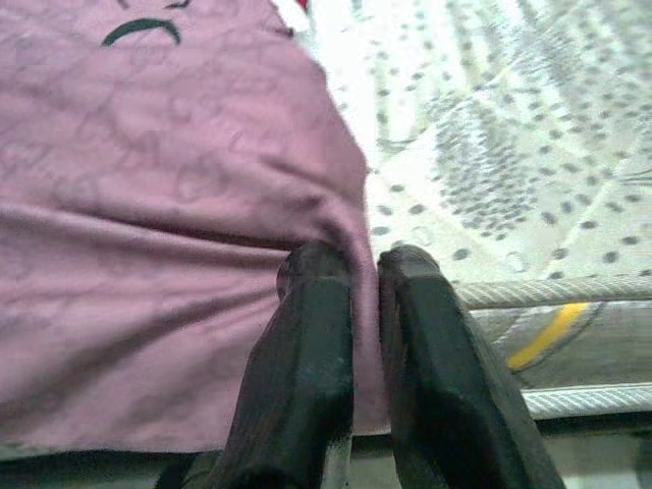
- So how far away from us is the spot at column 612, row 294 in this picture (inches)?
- Somewhere near 7.8 in.
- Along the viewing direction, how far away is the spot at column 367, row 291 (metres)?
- That's 0.086 m.
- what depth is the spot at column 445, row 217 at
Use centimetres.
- 20.7 cm.
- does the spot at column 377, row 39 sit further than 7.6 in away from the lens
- yep
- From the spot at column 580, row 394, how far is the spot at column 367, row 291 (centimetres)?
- Somewhere around 21.3 cm.
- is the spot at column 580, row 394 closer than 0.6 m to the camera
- yep
